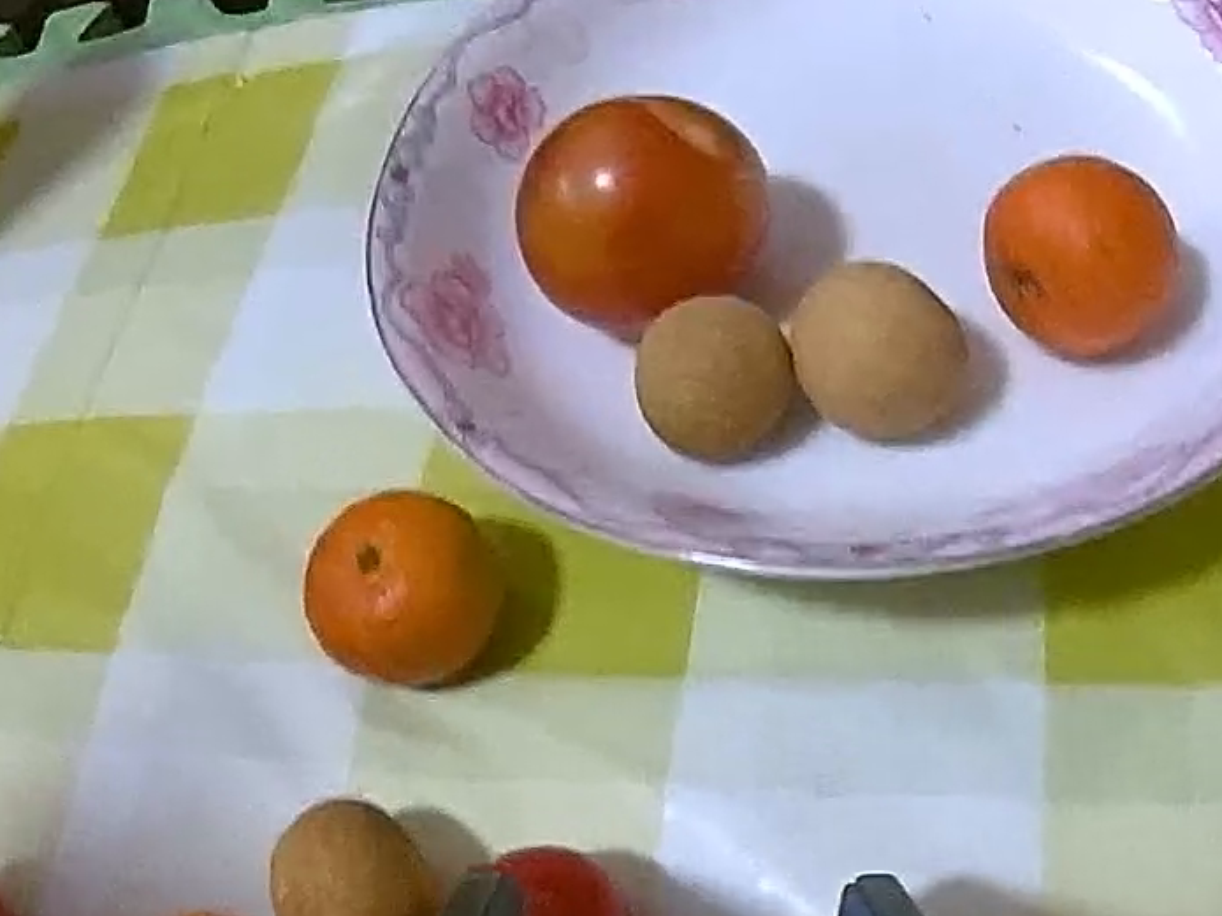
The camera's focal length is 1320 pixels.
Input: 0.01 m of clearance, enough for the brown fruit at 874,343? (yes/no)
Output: No.
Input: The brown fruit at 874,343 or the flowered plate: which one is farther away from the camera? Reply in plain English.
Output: Out of the brown fruit at 874,343 and the flowered plate, the one further from the camera is the flowered plate.
